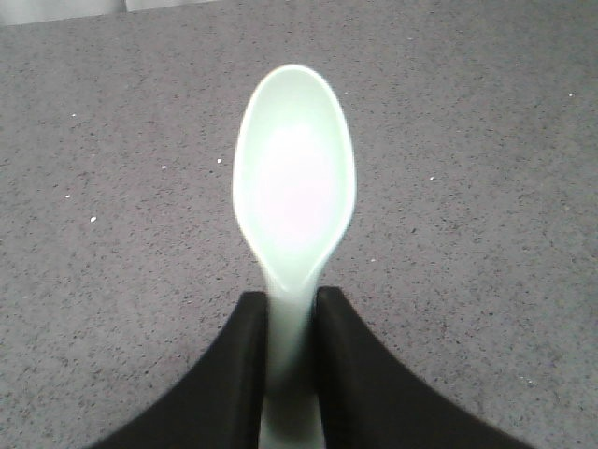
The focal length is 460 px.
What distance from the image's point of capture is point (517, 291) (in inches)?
16.18

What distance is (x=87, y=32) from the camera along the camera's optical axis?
1.868 ft

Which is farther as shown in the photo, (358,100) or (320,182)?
(358,100)

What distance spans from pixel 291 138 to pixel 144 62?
478mm

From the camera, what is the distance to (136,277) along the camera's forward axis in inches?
15.90

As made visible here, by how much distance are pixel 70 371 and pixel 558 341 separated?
0.400 m

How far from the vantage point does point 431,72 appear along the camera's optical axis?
55.7 cm

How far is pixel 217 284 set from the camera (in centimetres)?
40.3

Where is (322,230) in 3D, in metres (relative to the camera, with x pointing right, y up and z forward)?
(0.010, -0.007, 0.121)

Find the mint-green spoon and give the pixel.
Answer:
(294, 178)

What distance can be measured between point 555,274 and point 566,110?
0.222 m

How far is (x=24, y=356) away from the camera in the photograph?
0.366m

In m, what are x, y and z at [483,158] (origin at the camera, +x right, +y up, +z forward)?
(0.211, 0.048, 0.491)

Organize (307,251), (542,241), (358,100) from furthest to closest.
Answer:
(358,100)
(542,241)
(307,251)

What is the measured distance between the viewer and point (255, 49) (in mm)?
567

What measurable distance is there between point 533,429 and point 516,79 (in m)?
0.393

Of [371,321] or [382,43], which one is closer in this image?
[371,321]

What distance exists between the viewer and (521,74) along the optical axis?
0.563 metres
